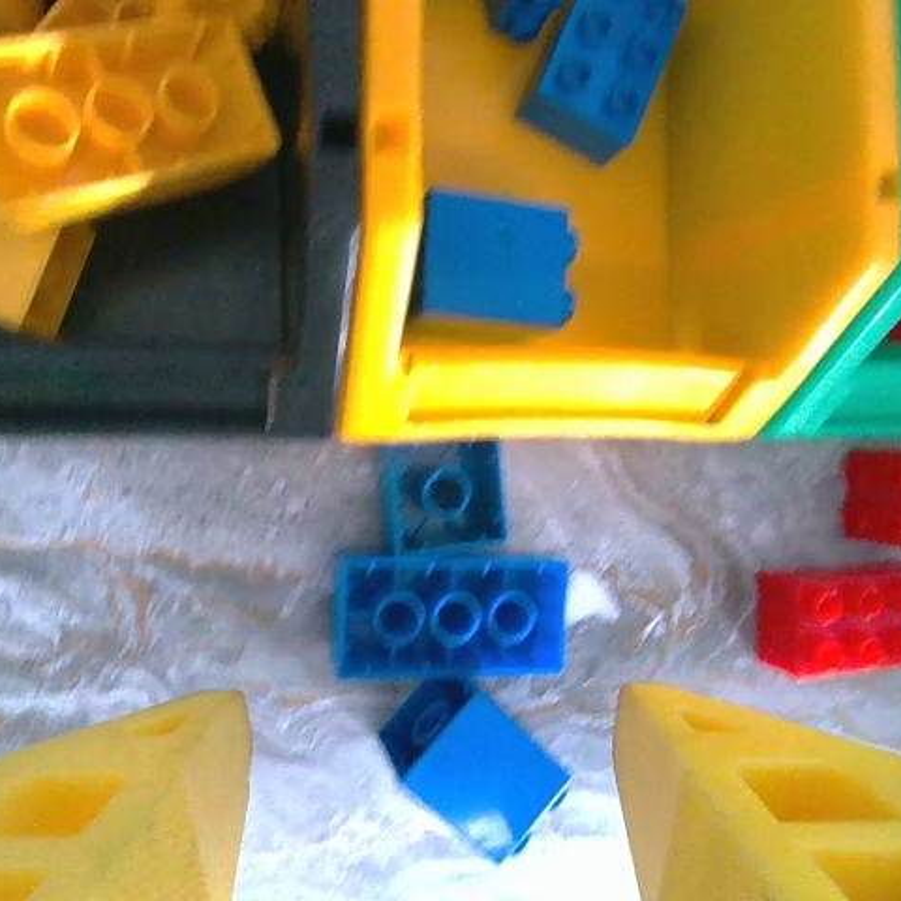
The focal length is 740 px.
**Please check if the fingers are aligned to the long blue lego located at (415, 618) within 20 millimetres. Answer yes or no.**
no

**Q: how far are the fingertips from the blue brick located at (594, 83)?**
187 millimetres

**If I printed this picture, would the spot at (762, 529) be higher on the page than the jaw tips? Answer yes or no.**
yes

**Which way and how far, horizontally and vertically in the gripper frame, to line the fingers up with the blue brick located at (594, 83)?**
right 47 millimetres / up 76 millimetres

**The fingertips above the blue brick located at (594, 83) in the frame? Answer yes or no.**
no

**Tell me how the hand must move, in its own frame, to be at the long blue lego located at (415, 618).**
left 3 millimetres / down 55 millimetres / forward 92 millimetres

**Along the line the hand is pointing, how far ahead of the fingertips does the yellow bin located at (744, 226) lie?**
141 millimetres

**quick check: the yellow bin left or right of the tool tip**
right

